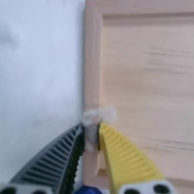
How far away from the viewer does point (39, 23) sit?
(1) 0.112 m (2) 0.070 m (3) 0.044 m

(1) 0.112 m

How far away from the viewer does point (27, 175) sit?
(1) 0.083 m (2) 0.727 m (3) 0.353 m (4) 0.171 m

(1) 0.083 m

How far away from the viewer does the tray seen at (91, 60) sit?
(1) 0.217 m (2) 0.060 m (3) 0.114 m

(3) 0.114 m

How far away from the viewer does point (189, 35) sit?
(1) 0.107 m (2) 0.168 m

(1) 0.107 m

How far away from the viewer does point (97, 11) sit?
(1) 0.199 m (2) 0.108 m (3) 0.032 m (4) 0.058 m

(2) 0.108 m

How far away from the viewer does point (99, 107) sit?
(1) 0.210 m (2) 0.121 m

(2) 0.121 m

